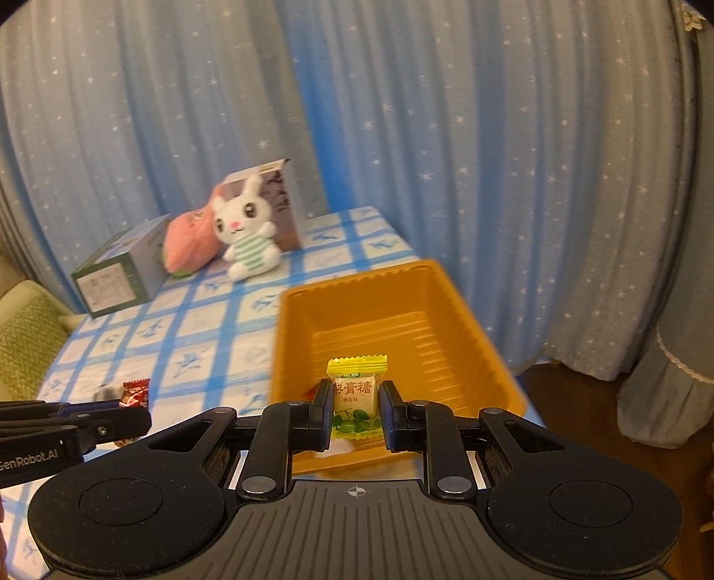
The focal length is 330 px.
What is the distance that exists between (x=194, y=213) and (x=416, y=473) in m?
0.719

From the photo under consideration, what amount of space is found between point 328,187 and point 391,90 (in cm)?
31.6

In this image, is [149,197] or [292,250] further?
[149,197]

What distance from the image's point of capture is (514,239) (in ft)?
2.944

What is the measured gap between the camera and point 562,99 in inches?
24.57

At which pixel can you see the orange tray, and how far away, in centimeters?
[464,312], 34.8 centimeters

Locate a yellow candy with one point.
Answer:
(354, 393)

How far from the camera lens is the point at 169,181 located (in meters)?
0.873

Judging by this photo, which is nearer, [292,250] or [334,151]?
[292,250]

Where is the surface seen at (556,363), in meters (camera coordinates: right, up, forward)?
(0.859, -0.237, 1.238)

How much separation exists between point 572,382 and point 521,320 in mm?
422

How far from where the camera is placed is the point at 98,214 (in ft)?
3.066

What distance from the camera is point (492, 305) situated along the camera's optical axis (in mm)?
1024

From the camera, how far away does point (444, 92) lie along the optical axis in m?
0.648

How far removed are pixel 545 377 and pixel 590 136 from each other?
93.7 cm

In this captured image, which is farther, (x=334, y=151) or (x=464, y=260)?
(x=464, y=260)

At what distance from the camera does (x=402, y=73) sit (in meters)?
0.646

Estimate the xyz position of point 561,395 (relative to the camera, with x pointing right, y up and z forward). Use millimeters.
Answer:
(812, -346, 1116)

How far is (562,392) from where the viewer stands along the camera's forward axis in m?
1.125
